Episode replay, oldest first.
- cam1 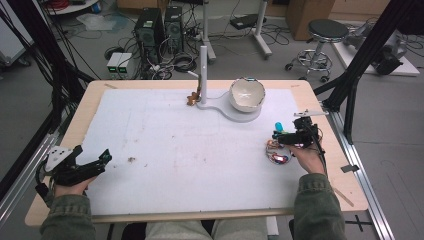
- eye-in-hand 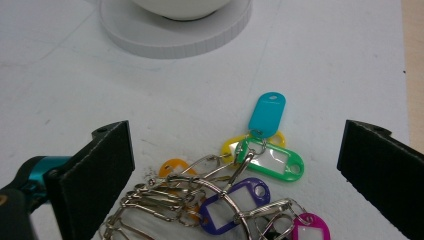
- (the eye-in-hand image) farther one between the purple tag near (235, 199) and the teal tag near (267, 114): The teal tag.
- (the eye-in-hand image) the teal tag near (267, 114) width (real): 0.021 meters.
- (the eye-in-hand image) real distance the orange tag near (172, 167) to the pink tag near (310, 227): 0.092 meters.
